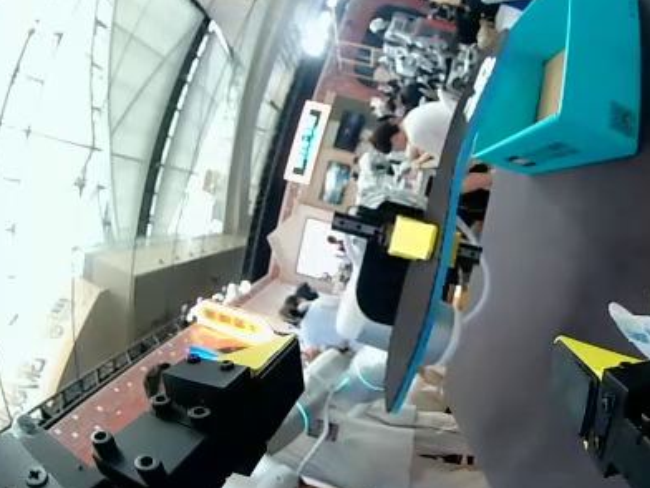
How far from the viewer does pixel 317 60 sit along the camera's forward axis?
6.88 m

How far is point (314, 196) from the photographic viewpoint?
7.68m

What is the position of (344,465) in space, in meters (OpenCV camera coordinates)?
(0.010, 0.759, 1.036)

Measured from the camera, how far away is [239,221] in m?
7.53

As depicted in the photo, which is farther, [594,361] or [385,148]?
[385,148]

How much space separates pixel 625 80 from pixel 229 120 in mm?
6917

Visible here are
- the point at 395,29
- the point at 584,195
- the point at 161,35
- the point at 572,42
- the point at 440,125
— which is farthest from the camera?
the point at 161,35

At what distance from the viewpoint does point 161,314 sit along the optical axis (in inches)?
226.81

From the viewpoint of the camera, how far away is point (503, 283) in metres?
0.71

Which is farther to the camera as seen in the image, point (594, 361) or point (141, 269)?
point (141, 269)

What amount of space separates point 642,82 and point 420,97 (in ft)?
15.22

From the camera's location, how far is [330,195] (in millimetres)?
7620

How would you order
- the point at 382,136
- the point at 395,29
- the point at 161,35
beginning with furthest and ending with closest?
the point at 161,35
the point at 395,29
the point at 382,136

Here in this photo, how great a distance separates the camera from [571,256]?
45.4cm

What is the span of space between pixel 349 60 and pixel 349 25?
76.5 centimetres

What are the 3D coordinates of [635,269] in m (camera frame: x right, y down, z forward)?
(0.367, 0.041, 0.297)

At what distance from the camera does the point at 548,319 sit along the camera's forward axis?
489mm

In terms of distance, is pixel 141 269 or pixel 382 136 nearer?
pixel 382 136

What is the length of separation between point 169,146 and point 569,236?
6365 millimetres

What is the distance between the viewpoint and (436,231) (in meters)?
0.20

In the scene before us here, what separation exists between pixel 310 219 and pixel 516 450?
24.096 ft

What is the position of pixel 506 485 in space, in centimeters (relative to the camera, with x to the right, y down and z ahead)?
(28.6, 45.7, 46.5)

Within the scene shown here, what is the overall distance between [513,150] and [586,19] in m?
0.27
